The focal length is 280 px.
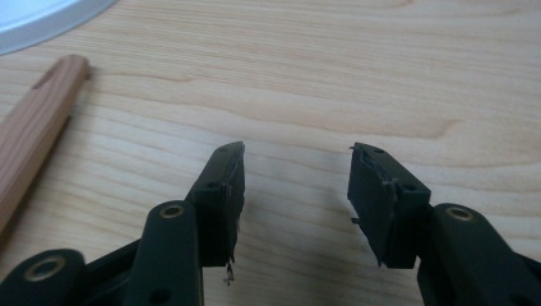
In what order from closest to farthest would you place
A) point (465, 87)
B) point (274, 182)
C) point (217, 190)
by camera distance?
point (217, 190), point (274, 182), point (465, 87)

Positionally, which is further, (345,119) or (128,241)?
(345,119)

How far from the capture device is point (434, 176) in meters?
0.120

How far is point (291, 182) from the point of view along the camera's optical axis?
12.0 centimetres

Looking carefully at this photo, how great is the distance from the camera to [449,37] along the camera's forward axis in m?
0.164

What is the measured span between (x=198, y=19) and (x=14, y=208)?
0.451 feet

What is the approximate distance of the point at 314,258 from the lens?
10.5 cm

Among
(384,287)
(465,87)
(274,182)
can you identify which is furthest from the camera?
(465,87)

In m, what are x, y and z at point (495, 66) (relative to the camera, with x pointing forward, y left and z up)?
(0.152, -0.125, 0.048)

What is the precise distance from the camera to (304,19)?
0.573 ft

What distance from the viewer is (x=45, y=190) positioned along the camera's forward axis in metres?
0.119

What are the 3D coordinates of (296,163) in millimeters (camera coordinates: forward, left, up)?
(124, -12, -5)

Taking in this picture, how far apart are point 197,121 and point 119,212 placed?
0.053 meters

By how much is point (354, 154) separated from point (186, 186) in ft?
0.232

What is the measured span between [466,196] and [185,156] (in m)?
0.123

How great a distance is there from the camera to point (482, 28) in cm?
16.8

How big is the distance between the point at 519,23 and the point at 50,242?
0.273 metres

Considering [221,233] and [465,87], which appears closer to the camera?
[221,233]

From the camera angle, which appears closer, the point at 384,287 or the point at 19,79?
the point at 384,287

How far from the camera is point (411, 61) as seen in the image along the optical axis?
15.5 centimetres

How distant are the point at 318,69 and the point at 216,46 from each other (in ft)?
0.202

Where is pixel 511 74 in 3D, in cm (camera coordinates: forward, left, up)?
(15.0, -13.1, 4.2)

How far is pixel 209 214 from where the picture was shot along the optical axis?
7.0 cm
